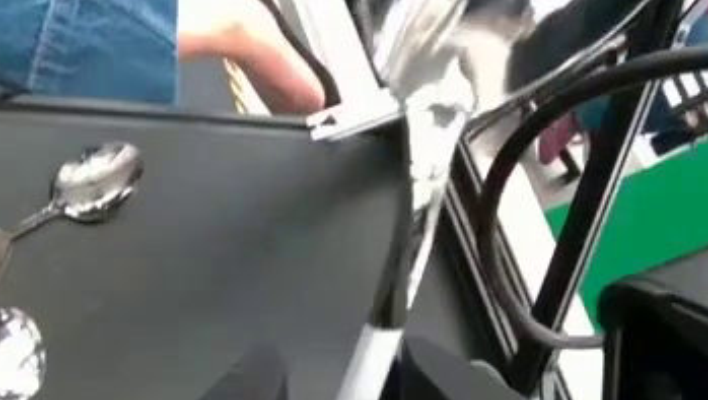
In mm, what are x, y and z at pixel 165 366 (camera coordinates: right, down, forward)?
(-104, 91, 346)

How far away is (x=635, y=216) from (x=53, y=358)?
4.382ft

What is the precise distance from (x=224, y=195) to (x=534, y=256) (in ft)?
1.036

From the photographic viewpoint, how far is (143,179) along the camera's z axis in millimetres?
394

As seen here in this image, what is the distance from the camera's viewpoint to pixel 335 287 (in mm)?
463

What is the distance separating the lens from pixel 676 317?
12.8cm

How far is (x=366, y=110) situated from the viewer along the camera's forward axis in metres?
0.523

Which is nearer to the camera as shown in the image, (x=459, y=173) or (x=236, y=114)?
(x=236, y=114)

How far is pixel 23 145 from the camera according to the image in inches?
13.78

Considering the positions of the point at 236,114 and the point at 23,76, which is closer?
the point at 23,76

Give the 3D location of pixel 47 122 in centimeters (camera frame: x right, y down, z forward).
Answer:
(-17.7, -4.5, 36.7)

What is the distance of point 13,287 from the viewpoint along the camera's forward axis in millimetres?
309

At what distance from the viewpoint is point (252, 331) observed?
0.397 metres

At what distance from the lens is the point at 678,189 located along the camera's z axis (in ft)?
4.579

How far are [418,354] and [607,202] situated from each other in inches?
16.01

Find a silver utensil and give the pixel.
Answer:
(431, 141)

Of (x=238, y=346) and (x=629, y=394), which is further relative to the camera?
(x=238, y=346)

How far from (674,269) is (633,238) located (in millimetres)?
1379
